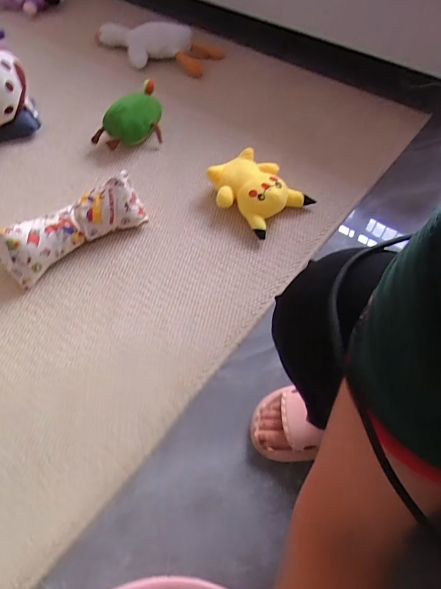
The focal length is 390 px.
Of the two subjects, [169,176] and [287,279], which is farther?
[169,176]

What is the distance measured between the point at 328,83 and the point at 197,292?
1167 mm

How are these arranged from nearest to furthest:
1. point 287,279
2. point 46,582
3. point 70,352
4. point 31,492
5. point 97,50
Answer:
point 46,582 < point 31,492 < point 70,352 < point 287,279 < point 97,50

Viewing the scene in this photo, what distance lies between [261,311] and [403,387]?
580mm

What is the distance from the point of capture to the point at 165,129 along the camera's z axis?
111.6cm

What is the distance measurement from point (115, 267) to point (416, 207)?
0.770 m

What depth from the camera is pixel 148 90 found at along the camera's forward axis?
1119 millimetres

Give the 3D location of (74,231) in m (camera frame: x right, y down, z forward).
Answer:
(-0.314, -0.136, 0.837)

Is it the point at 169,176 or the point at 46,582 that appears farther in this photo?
the point at 169,176

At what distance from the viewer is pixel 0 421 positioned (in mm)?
663

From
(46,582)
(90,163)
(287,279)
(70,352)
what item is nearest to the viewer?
(46,582)

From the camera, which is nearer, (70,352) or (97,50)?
(70,352)

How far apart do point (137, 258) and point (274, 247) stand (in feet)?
1.026

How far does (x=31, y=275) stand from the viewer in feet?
2.655

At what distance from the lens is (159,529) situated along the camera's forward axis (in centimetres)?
58.1

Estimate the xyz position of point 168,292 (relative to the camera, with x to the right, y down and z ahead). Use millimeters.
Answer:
(-111, -4, 828)

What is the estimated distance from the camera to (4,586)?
539mm

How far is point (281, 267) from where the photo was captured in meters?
0.859

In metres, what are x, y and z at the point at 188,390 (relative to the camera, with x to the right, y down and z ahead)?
(-0.056, 0.166, 0.676)

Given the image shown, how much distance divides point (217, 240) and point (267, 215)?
132 millimetres

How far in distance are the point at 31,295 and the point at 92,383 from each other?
0.262 m

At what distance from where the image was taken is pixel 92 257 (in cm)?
86.6

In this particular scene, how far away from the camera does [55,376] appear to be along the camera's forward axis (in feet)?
2.328
